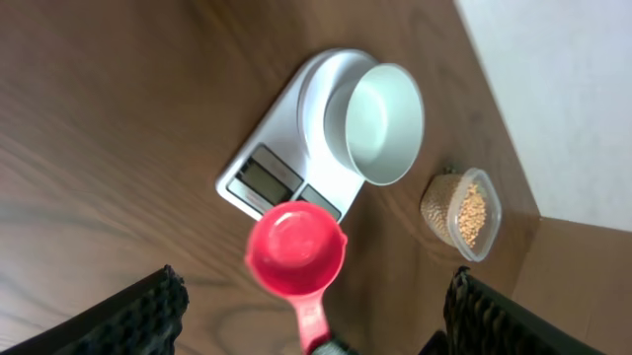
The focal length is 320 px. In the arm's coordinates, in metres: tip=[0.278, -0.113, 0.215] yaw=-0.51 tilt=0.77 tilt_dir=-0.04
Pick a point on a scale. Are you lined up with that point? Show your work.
Scale: at (283, 169)
Spot straight below the gripper: (139, 187)
Offset right in the image ≈ 0.127 m
Offset up in the image ≈ 0.010 m
Image right, in the arm's axes = (cos(yaw), sin(yaw)) = (cos(-0.51), sin(-0.51)) = (0.873, -0.488)
Image up, in the arm's axes = (-sin(yaw), cos(yaw)) = (0.488, 0.873)
Move = offset right × image right + offset up × image up = 0.127 × (0.873, -0.488) + 0.010 × (0.488, 0.873) = (0.116, -0.053) m
Goal = tip + move = (0.278, -0.113) + (0.116, -0.053) = (0.394, -0.166) m
Length of the move = √(0.116² + (-0.053)²) = 0.128 m
Lined up (within 0.02 m)? 0.128 ≥ 0.02, so no
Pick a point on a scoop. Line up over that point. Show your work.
Scoop: at (297, 242)
Spot straight below the gripper: (139, 187)
Offset right in the image ≈ 0.066 m
Offset up in the image ≈ -0.025 m
Image right, in the arm's axes = (cos(yaw), sin(yaw)) = (cos(-0.51), sin(-0.51)) = (0.873, -0.488)
Image up, in the arm's axes = (-sin(yaw), cos(yaw)) = (0.488, 0.873)
Move = offset right × image right + offset up × image up = 0.066 × (0.873, -0.488) + (-0.025) × (0.488, 0.873) = (0.045, -0.054) m
Goal = tip + move = (0.278, -0.113) + (0.045, -0.054) = (0.323, -0.167) m
Length of the move = √(0.045² + (-0.054)²) = 0.070 m
Lined up already (within 0.02 m)? 0.070 ≥ 0.02, so no
